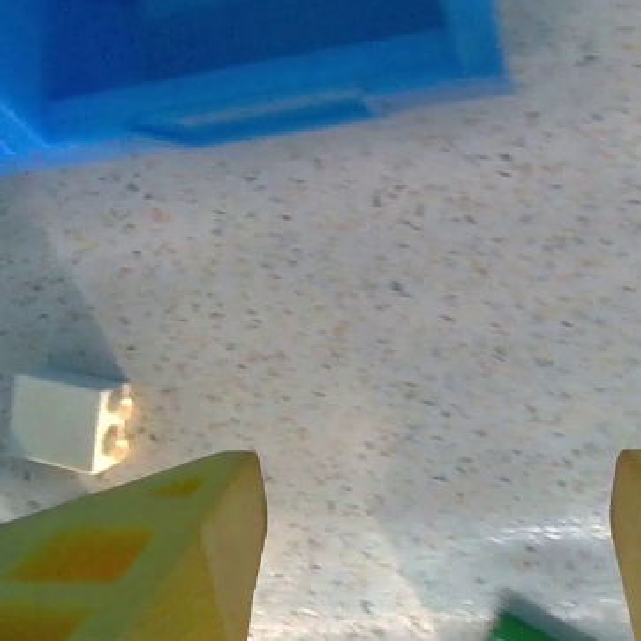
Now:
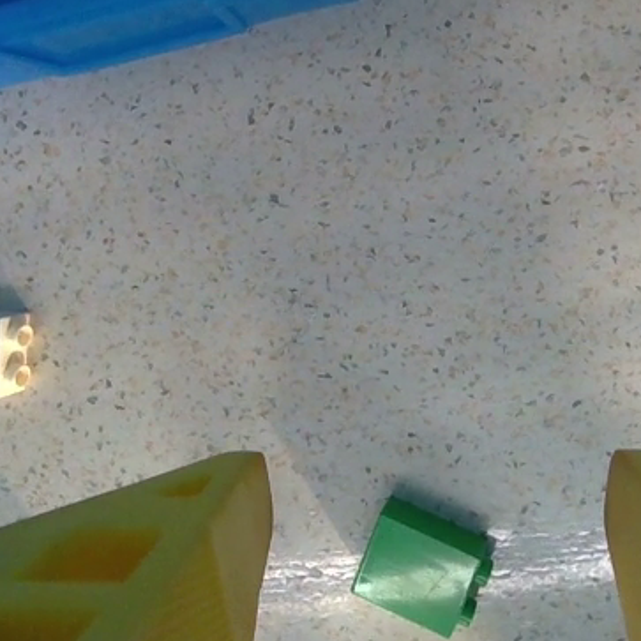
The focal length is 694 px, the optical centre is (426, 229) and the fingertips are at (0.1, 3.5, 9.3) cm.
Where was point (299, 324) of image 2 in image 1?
[415, 420]
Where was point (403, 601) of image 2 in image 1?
out of view
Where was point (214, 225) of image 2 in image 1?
[330, 308]
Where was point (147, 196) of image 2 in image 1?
[261, 273]
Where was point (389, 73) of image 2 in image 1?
[530, 164]
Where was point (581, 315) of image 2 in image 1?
out of view
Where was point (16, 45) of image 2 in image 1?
[151, 123]
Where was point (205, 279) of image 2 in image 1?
[317, 365]
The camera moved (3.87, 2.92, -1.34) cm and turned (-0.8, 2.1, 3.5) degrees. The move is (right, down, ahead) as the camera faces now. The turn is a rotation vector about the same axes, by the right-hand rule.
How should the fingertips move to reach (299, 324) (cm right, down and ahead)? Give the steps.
In image 1: (415, 420)
Lens distortion: small
With the camera's turn undone = (415, 420) rotated by (0.8, -2.1, -3.5) degrees = (401, 411)
Parallax in x = 401 − 299 = 102 px
Pixels from centre = 401 − 426 = -25 px
Depth = (focal length × move right − pixels from centre × move ahead) / parallax = (694 × 3.87 − (-25) × (-1.34)) / 102 = (2685.78 − 33.5) / 102 = 2652.28 / 102 = 26.0 cm
Right of the camera = (x − centre x) × depth / focal length = (299 − 426) × 26.0 / 694 = -4.8 cm
Down from the camera = (y − centre y) × depth / focal length = (324 − 229) × 26.0 / 694 = 3.6 cm
From the fingertips = (right, down, depth) − fingertips = (-4.8, 3.6, 26.0) − (0.1, 3.5, 9.3) = (-4.9, 0.1, 16.7) cm
Between the fingers? no
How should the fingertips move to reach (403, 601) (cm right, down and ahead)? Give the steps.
In image 1: out of view, so can't triangulate
Depth ≈ 23.8 cm
Right of the camera = (x − centre x) × depth / focal length = (403 − 426) × 23.8 / 694 = -0.8 cm
Down from the camera = (y − centre y) × depth / focal length = (601 − 229) × 23.8 / 694 = 12.8 cm
From the fingertips = (right, down, depth) − fingertips = (-0.8, 12.8, 23.8) − (0.1, 3.5, 9.3) = (-0.9, 9.3, 14.5) cm
Between the fingers? no
